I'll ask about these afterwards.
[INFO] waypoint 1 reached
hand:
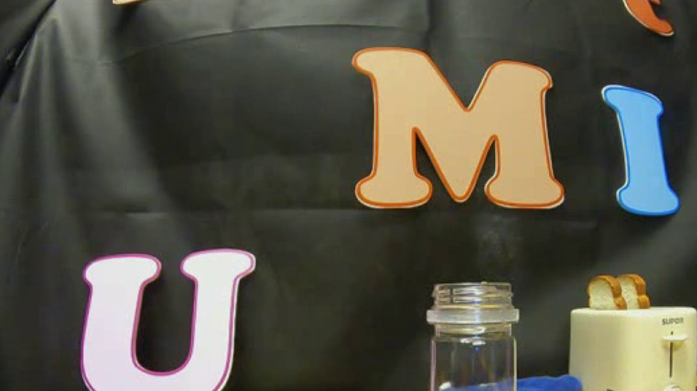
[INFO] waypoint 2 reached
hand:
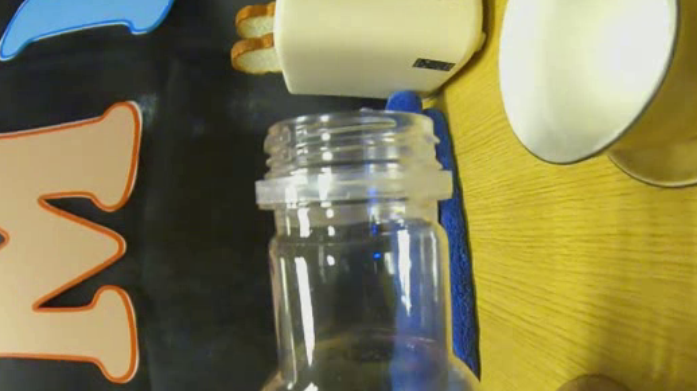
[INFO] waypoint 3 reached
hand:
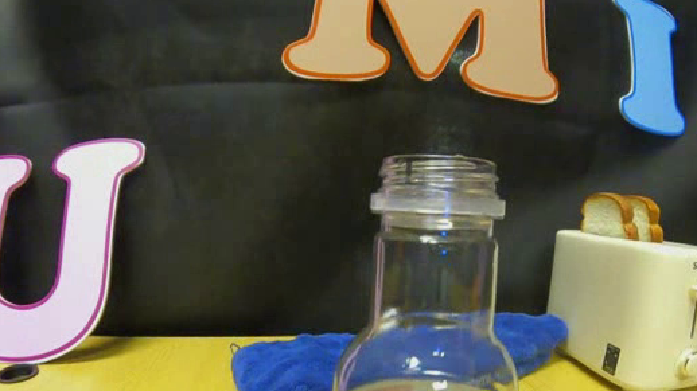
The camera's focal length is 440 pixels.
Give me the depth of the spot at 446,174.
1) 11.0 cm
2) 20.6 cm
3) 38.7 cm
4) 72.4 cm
1)
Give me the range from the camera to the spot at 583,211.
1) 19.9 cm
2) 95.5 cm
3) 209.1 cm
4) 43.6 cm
4)
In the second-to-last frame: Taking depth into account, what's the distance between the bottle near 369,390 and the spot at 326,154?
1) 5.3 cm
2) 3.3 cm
1)
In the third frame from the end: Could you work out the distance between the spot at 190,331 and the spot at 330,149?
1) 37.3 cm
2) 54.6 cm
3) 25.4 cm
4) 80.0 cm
1)
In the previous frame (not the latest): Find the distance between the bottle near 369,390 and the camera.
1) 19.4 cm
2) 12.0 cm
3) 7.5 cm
3)
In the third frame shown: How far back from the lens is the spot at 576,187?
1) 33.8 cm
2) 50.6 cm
2)
